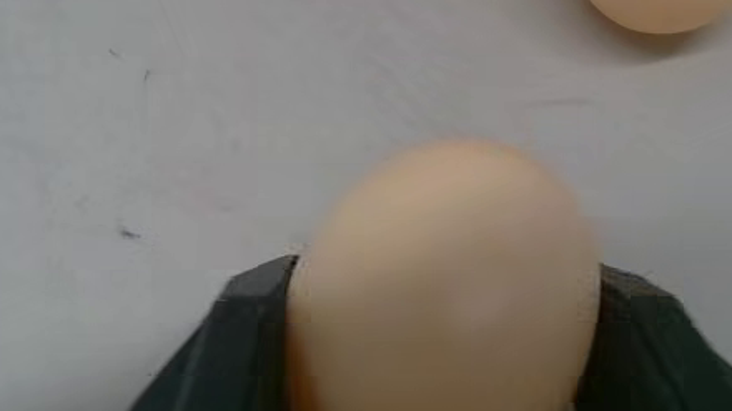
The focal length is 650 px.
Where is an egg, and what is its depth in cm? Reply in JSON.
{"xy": [443, 293], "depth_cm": 7.5}
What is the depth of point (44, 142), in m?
0.110
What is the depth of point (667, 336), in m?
0.073
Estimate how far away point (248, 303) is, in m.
0.081
